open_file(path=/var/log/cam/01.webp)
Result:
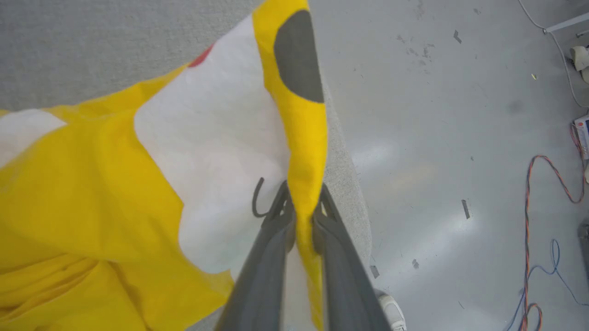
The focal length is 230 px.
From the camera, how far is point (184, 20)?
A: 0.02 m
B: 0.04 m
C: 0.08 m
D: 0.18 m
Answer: D: 0.18 m
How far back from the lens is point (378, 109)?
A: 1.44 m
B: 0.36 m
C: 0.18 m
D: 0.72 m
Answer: B: 0.36 m
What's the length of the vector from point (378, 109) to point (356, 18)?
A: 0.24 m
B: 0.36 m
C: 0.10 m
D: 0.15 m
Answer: A: 0.24 m
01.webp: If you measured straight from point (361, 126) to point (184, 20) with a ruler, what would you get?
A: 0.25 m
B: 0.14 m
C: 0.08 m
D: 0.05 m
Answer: A: 0.25 m
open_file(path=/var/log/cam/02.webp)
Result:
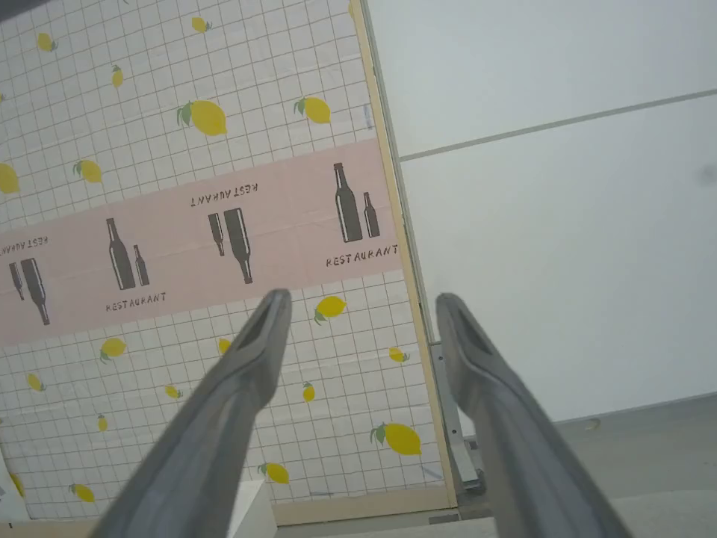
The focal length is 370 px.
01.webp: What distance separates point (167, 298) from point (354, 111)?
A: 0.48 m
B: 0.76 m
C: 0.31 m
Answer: C: 0.31 m
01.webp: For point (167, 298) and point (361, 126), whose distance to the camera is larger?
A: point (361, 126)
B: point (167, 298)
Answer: A: point (361, 126)
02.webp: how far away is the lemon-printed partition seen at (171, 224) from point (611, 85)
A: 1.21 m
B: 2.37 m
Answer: A: 1.21 m
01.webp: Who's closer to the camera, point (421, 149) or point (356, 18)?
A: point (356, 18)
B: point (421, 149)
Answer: B: point (421, 149)
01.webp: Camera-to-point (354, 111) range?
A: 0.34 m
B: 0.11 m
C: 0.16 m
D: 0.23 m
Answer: A: 0.34 m
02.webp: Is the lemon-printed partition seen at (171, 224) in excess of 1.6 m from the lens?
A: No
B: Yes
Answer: A: No
